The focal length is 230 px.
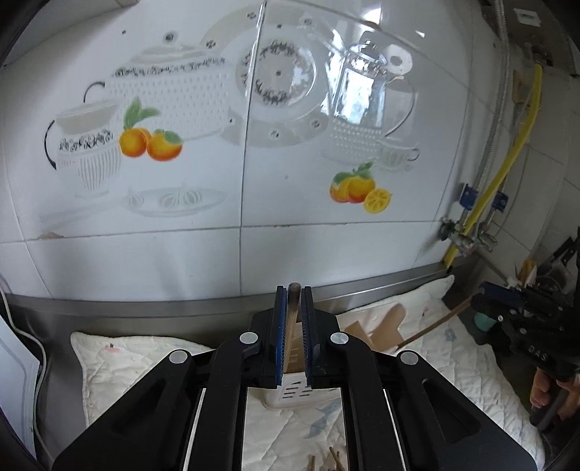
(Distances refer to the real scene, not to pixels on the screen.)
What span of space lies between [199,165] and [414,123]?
264 mm

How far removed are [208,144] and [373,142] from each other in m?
0.182

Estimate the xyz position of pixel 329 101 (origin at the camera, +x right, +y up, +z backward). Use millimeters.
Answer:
(40, 135, -199)

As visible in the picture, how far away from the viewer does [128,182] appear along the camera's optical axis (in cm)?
17.9

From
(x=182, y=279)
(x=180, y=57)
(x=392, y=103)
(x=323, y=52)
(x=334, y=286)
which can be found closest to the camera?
(x=180, y=57)

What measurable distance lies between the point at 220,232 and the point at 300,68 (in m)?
0.190

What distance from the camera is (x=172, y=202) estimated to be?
0.208 meters

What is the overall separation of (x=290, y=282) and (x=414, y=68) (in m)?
0.340

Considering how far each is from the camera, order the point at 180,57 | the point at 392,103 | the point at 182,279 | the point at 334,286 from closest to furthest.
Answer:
the point at 180,57 < the point at 392,103 < the point at 182,279 < the point at 334,286

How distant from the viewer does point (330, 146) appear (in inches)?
8.94

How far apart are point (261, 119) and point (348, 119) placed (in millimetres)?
93

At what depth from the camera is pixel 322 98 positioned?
196 millimetres

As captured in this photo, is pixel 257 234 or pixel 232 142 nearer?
pixel 232 142

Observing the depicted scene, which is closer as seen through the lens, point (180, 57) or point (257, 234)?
point (180, 57)

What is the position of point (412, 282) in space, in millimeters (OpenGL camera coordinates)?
(240, -91, -394)

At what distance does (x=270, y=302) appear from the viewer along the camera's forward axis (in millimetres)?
307

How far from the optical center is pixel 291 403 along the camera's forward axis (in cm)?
24.9

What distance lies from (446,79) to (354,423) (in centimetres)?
38.1

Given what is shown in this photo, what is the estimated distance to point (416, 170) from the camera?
281mm

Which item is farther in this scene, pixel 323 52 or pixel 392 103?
pixel 392 103

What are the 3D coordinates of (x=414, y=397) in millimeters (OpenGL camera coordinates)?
(32, -41, -40)

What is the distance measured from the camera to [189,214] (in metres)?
0.220

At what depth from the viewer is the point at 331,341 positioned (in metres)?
0.071
